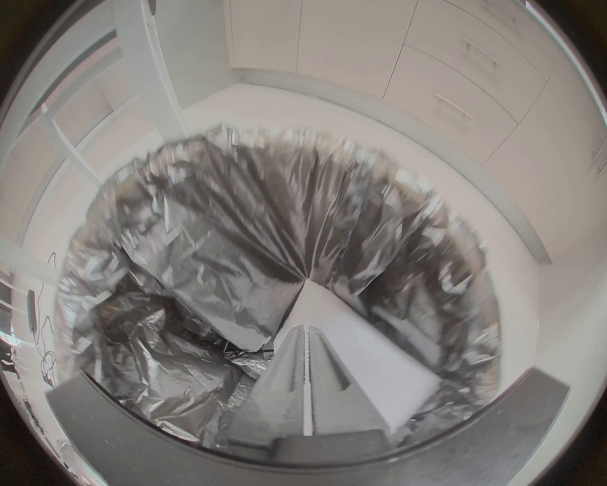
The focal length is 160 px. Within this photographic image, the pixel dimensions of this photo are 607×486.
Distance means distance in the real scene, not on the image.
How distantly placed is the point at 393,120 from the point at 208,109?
2.573 feet

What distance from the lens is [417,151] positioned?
0.503 metres

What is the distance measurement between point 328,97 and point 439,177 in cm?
57.6

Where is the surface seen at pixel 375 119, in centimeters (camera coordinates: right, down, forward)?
(30.8, -53.3, 56.3)

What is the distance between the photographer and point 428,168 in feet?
1.533

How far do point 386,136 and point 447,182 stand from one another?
0.285m

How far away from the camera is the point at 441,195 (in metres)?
0.420

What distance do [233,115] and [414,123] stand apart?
696mm

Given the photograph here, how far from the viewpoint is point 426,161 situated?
0.483 m

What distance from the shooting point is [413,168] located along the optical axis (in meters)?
0.452

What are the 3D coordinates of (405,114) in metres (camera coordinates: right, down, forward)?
(0.386, -0.489, 0.456)

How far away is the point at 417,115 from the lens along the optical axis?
418mm

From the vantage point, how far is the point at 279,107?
0.531 meters

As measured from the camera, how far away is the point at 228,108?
519mm

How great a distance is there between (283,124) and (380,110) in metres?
0.405

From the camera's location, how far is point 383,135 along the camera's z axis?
1.673 ft

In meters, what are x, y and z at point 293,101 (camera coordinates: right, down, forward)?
(-0.041, -0.604, 0.562)
